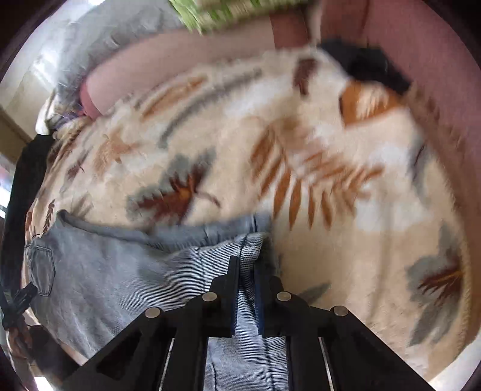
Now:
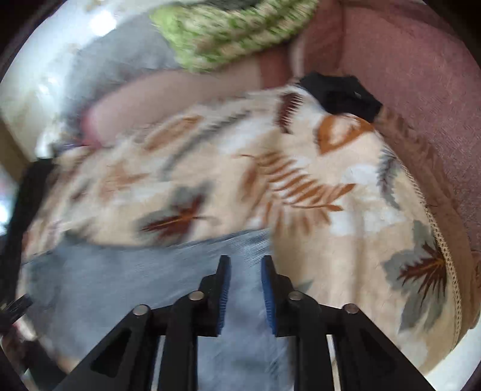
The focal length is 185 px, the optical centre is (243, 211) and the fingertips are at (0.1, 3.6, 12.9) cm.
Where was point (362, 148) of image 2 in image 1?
[392, 126]
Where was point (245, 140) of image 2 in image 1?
[257, 103]
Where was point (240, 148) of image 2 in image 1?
[250, 112]
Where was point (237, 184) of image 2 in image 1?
[247, 155]
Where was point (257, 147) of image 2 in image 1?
[271, 112]
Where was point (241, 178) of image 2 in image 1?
[252, 148]
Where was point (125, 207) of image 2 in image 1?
[121, 182]
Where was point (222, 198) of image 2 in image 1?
[229, 171]
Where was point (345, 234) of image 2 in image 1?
[370, 229]
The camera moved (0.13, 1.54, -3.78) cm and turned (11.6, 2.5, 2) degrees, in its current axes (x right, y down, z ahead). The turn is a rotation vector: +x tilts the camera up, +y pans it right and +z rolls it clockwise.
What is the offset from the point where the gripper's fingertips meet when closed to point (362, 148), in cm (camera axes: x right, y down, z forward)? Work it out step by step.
Match in image 1: (392, 126)
Lens distortion: too large to triangulate
Depth by eye ≈ 23.6 cm
Right of the camera ≈ 18.7 cm
Down from the camera ≈ -10.0 cm
From the fingertips = (right, down, depth) - fingertips = (18.7, -10.0, 23.6) - (0.1, 3.6, 12.9) = (18.6, -13.6, 10.7) cm
Would closing now pinch that exact spot? no
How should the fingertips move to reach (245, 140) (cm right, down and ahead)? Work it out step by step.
Match in image 1: (257, 103)
Lens distortion: too large to triangulate
Depth by eye ≈ 28.4 cm
Right of the camera ≈ 0.2 cm
Down from the camera ≈ -11.6 cm
From the fingertips = (right, down, depth) - fingertips = (0.2, -11.6, 28.4) - (0.1, 3.6, 12.9) = (0.1, -15.2, 15.5) cm
Would closing now pinch that exact spot? no
